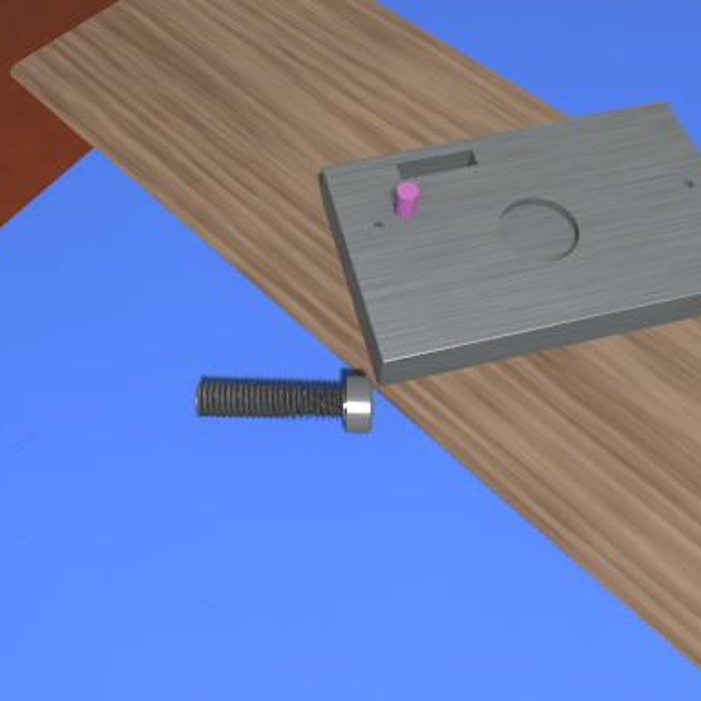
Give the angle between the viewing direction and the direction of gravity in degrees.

27°

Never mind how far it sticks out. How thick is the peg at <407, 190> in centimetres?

1.0 cm

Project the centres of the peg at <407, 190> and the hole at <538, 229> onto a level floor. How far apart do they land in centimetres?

6.3 cm

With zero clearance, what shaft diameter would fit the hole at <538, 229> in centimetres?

3.7 cm

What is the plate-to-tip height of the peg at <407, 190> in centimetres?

1.4 cm

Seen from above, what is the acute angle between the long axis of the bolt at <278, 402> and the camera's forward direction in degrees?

87°

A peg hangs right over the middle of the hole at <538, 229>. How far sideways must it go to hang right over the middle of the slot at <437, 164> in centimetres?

5.9 cm

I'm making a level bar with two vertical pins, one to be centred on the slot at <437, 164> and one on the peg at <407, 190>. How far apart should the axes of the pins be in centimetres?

3.3 cm

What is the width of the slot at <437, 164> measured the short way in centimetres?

1.0 cm

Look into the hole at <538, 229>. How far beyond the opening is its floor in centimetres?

0.5 cm

